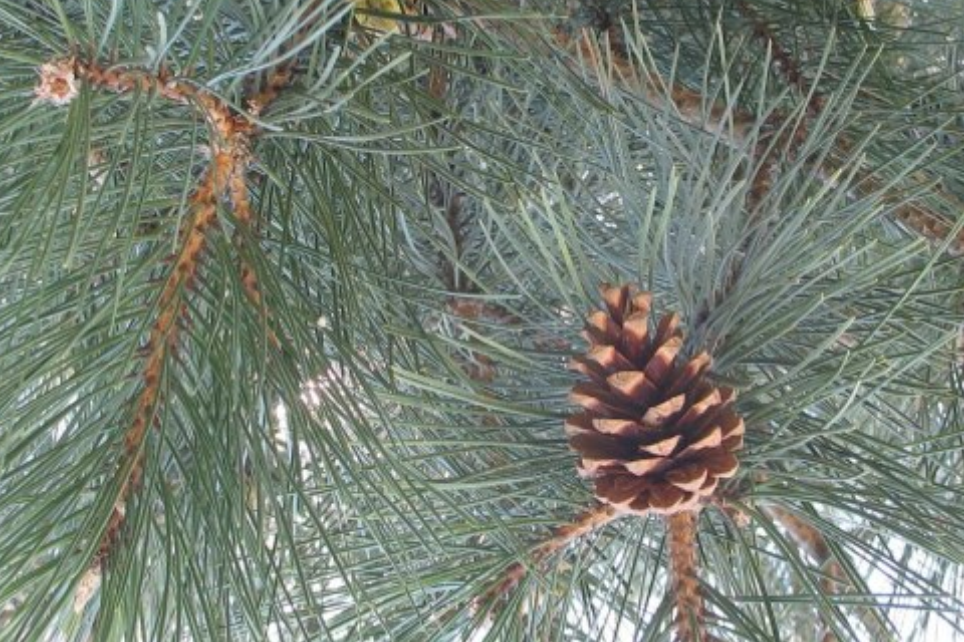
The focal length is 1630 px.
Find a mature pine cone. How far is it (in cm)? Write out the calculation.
Location: (649, 412)
Opposite edges: (611, 287), (679, 512)
Apparent size = √((679 − 611)² + (512 − 287)²) = 235 px
True size ≈ 6.0 cm
Depth = focal length × true size ÷ apparent size = 1630 × 6.0 ÷ 235 = 41.6 cm
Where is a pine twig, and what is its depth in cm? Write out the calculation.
Location: (187, 241)
Opposite edges: (83, 598), (191, 85)
Apparent size = √((191 − 83)² + (598 − 85)²) = 524 px
True size ≈ 13.1 cm
Depth = focal length × true size ÷ apparent size = 1630 × 13.1 ÷ 524 = 40.8 cm
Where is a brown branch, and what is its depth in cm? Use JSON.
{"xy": [858, 175], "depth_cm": 55.4}
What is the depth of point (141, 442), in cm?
39.7
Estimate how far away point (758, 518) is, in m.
0.444
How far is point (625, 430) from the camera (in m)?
0.415
